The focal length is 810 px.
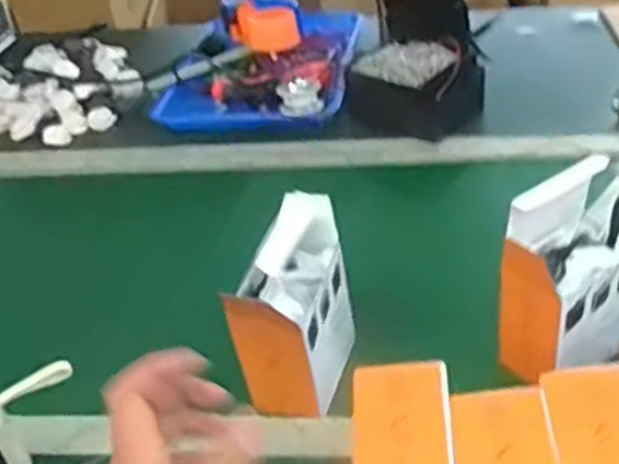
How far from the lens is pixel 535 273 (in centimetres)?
60.9

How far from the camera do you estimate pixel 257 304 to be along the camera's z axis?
63.0 centimetres

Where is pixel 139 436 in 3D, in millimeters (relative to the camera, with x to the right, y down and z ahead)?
(-83, 101, 406)

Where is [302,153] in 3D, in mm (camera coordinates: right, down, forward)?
(-7, -100, 1047)

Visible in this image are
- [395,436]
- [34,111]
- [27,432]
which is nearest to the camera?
[395,436]

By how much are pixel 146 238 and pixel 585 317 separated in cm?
86.6

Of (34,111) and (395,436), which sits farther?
(34,111)

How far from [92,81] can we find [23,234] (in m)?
0.271

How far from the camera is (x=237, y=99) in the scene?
114.8 cm

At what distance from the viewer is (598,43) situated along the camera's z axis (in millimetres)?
1161

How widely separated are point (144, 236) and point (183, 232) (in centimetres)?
6.3

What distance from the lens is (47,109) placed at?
1.199m

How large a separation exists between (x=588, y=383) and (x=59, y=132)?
2.826 feet

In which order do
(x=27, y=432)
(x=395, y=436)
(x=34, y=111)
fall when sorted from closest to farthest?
(x=395, y=436)
(x=27, y=432)
(x=34, y=111)

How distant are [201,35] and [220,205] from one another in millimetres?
270

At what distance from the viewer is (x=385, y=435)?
1.676 feet

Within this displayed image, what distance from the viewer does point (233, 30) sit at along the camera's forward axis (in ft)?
4.188

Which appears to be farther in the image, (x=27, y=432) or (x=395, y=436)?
(x=27, y=432)

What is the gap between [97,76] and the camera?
49.59 inches

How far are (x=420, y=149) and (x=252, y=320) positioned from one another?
0.448 meters

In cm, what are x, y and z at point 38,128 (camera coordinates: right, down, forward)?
(-37.9, -14.5, 118.1)

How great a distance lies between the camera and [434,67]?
1.015 metres
